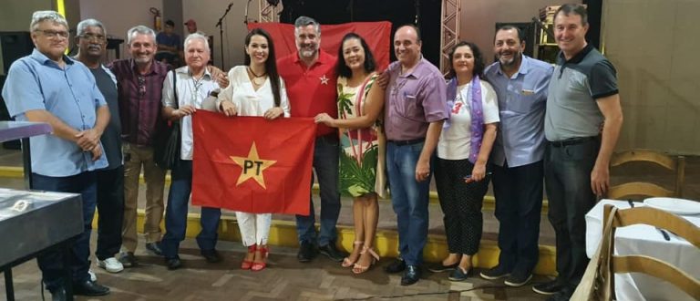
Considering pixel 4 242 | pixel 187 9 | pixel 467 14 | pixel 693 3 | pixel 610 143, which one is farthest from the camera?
pixel 187 9

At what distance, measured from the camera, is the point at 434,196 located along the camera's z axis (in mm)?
4520

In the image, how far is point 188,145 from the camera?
3.43 metres

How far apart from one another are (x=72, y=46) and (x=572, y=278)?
315 inches

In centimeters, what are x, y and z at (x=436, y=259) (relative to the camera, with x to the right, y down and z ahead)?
(57, 73, 352)

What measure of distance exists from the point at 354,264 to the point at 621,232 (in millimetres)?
1807

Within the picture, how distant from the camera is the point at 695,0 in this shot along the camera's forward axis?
6809 mm

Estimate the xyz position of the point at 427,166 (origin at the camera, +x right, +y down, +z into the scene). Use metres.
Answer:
(0.44, 0.09, 3.00)

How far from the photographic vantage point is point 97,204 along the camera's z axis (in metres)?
3.24

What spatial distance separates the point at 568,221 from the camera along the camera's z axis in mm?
2818

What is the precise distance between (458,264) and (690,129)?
5.53 metres

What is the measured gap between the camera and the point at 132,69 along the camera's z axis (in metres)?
3.29

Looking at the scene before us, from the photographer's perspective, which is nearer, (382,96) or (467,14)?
(382,96)

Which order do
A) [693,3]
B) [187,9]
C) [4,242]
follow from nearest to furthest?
1. [4,242]
2. [693,3]
3. [187,9]

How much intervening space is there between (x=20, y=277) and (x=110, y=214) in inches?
28.1

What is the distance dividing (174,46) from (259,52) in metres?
8.02

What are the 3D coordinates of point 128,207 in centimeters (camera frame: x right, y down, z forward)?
(-148, 38, 353)

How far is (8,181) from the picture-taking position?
17.7ft

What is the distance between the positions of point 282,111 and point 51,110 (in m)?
1.25

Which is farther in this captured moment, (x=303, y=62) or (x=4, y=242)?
(x=303, y=62)

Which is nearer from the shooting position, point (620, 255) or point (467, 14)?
point (620, 255)

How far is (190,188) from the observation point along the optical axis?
3.53m

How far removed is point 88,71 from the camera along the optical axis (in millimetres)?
3010
